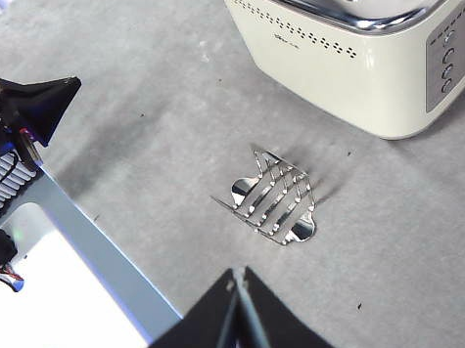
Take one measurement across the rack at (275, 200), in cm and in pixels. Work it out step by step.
Actual span: about 8.3 cm
Edge pixels: (254, 228), (297, 168)
Span in pixels = sqrt((297 - 254)^2 + (228 - 168)^2) = 74 px
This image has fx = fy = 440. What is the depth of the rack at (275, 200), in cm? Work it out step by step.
Distance from the camera = focal length * actual span / span in pixels = 440 * 8.3 / 74 = 49.4 cm
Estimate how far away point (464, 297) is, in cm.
38.7
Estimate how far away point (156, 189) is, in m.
0.556
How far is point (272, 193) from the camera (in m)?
0.496
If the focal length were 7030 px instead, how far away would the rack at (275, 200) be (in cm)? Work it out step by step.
Distance from the camera = focal length * actual span / span in pixels = 7030 * 8.3 / 74 = 788.5 cm
